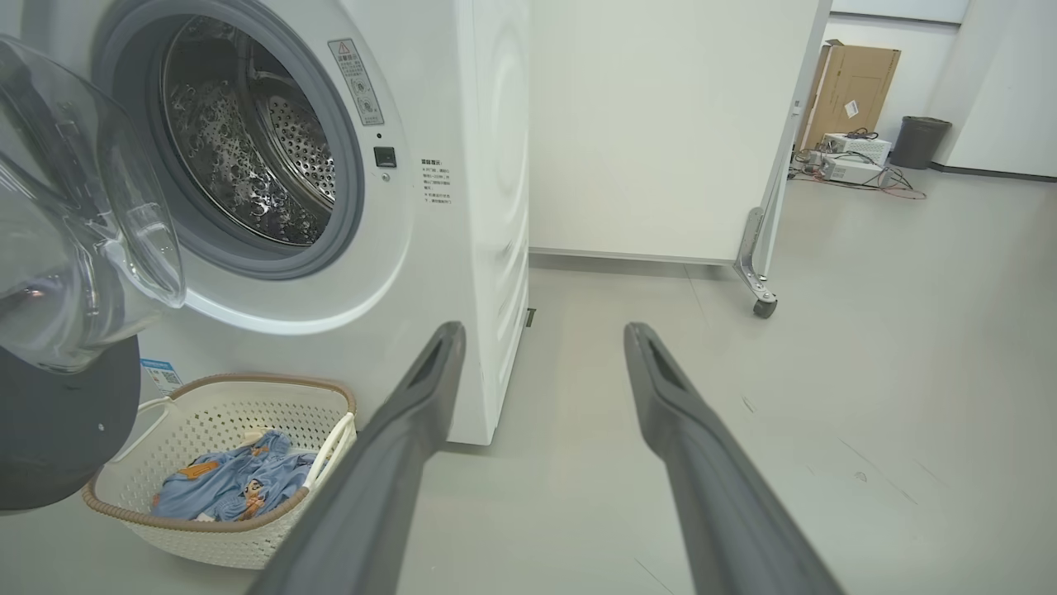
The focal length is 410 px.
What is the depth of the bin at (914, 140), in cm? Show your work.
Physical size ≈ 22.4 cm
Opposite edges: (899, 136), (937, 148)
Apparent size = sqrt((937 - 899)^2 + (148 - 136)^2) = 40 px
Depth = focal length * physical size / apparent size = 410 * 22.4 / 40 = 229.6 cm
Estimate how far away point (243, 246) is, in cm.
56.3
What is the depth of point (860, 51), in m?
2.34
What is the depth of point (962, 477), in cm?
64.5
